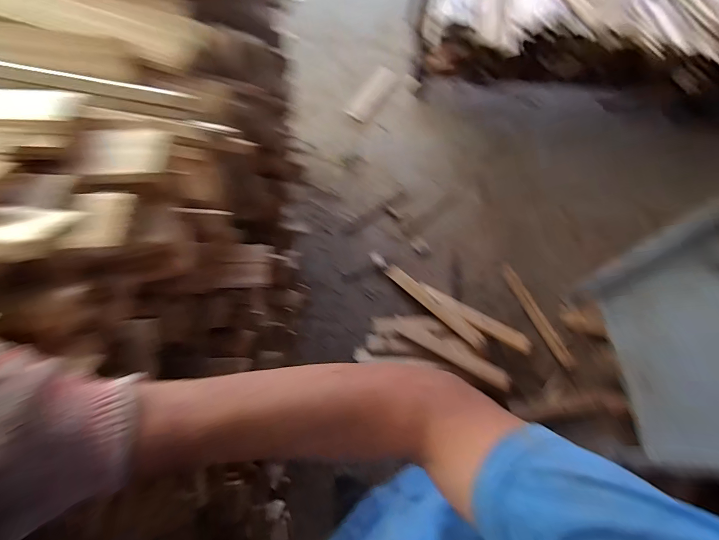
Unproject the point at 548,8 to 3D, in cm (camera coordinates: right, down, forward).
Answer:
(97.5, -134.6, 180.1)

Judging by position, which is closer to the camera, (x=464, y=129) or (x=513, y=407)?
(x=513, y=407)

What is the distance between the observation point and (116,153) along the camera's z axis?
1.189 ft

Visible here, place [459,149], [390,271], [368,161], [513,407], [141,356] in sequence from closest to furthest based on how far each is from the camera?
[141,356] → [513,407] → [390,271] → [368,161] → [459,149]

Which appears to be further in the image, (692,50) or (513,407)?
(692,50)

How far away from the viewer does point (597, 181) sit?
2.025m

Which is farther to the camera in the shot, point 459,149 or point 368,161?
point 459,149

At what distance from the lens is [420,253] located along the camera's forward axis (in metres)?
1.757

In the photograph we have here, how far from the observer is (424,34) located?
1910 millimetres

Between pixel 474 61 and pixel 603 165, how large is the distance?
0.952m

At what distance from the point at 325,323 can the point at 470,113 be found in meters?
1.707

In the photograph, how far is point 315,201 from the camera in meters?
1.825

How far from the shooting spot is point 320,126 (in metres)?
2.044

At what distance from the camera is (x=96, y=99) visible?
396 millimetres

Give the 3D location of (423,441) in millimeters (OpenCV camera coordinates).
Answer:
(47, 126, 255)

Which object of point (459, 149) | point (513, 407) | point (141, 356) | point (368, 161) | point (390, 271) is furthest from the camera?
point (459, 149)

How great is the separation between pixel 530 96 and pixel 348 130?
3.984ft

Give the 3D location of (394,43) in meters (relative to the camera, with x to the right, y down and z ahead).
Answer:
(0.228, -1.453, 2.246)

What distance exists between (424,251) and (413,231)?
120 millimetres

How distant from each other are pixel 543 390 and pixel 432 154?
1.416 m

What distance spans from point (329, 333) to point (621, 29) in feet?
6.345

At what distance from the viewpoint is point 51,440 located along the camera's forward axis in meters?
0.206

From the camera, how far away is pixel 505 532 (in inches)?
8.20
